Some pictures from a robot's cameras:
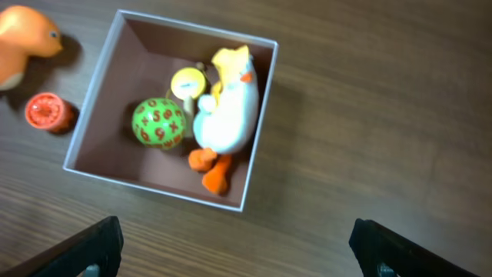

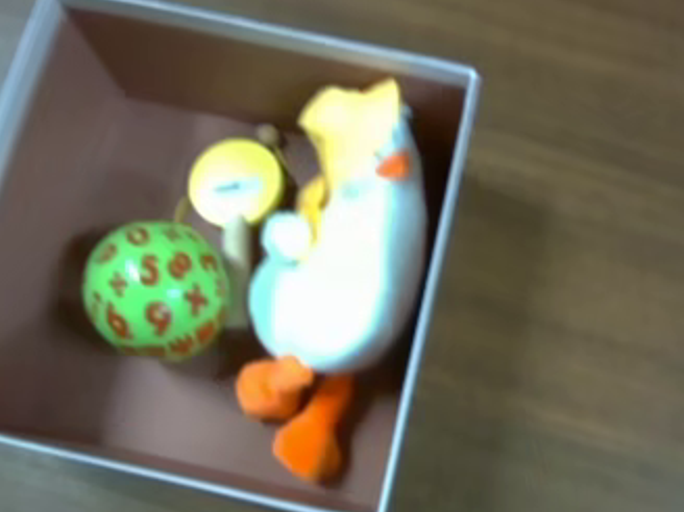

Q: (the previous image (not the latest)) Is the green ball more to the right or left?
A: left
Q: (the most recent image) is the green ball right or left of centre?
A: left
